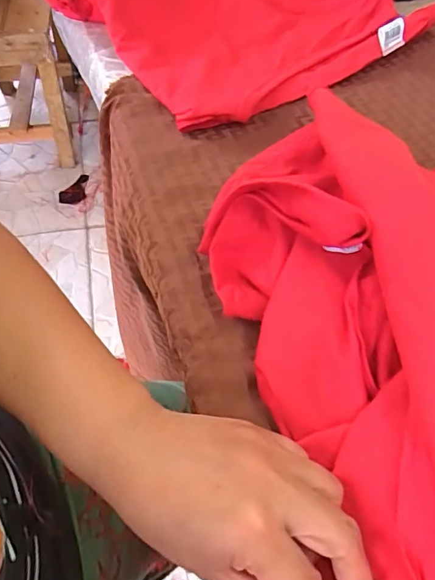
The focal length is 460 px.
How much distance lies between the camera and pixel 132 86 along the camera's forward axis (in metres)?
0.450

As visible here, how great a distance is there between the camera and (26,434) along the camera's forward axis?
1.163 ft

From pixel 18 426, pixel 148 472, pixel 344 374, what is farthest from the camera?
pixel 18 426

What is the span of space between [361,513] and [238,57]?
17.54 inches

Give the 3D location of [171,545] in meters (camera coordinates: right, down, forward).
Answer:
(-0.023, 0.116, 0.234)

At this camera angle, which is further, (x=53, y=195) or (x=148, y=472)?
(x=53, y=195)

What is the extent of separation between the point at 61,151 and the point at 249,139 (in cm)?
93.5

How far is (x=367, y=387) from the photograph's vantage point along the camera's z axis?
27.5cm

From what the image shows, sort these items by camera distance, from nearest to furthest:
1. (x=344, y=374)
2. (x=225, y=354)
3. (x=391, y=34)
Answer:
(x=344, y=374) < (x=225, y=354) < (x=391, y=34)

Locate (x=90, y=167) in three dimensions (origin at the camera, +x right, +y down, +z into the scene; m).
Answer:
(-0.372, -0.360, 1.276)

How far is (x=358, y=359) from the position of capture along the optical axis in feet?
0.914

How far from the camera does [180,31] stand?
47.9 cm

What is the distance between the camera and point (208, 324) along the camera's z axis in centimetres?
32.4

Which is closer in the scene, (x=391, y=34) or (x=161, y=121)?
(x=161, y=121)

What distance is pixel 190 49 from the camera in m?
0.479

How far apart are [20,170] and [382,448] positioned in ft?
4.228

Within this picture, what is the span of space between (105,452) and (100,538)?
178 millimetres

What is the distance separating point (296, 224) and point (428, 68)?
340 mm

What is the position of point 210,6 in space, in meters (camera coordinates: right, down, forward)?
(-0.007, -0.337, 0.504)

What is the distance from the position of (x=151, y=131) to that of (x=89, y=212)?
2.721ft

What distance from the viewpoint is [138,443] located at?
0.795 feet

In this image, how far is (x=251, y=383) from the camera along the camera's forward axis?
1.011ft
